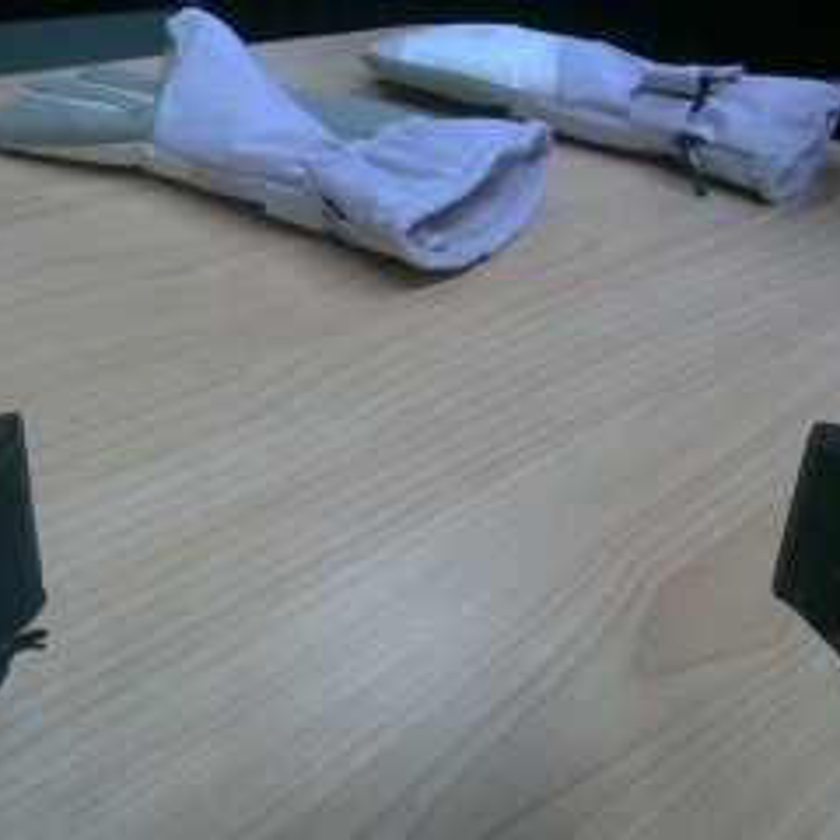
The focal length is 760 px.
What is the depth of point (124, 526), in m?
0.173
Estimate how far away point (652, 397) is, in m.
0.221
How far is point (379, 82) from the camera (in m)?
0.468
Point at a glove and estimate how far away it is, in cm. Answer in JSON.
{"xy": [747, 127], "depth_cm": 33.1}
